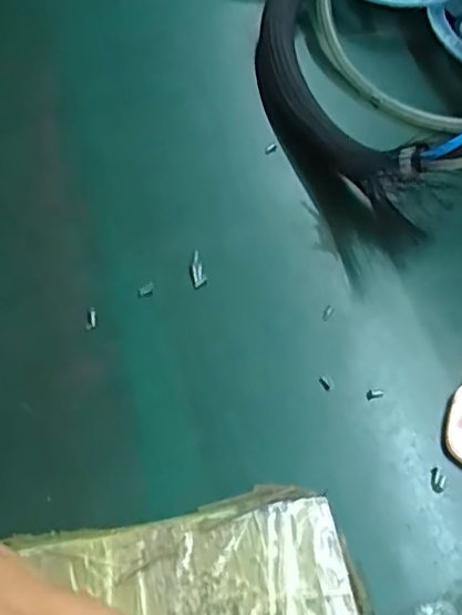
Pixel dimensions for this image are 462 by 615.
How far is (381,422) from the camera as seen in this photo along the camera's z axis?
11.00 inches

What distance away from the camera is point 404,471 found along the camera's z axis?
270 mm

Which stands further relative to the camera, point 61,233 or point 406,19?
point 406,19

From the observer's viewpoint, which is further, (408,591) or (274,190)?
(274,190)

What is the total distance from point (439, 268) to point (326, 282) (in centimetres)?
5.5

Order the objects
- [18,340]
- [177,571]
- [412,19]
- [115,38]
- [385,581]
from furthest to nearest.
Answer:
[412,19], [115,38], [18,340], [385,581], [177,571]

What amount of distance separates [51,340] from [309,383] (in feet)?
0.360

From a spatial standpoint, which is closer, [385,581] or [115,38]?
[385,581]

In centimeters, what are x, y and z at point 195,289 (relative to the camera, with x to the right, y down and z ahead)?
(-1.6, -0.8, 30.0)

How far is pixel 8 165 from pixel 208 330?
0.405ft

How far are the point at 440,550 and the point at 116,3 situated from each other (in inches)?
13.10

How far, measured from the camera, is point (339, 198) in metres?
0.323

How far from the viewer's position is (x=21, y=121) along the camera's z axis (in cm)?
32.2

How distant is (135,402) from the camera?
0.893ft

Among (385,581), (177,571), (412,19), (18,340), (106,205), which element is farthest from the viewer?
(412,19)

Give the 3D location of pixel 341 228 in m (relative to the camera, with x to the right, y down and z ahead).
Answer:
(0.054, -0.038, 0.320)

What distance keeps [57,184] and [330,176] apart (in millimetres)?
133

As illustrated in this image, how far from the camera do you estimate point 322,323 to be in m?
0.299

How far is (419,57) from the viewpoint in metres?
0.396

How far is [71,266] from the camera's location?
29.7cm

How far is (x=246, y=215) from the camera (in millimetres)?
319

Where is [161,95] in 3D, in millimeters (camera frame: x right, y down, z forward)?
(-38, -116, 357)

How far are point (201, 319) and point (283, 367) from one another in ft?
0.135
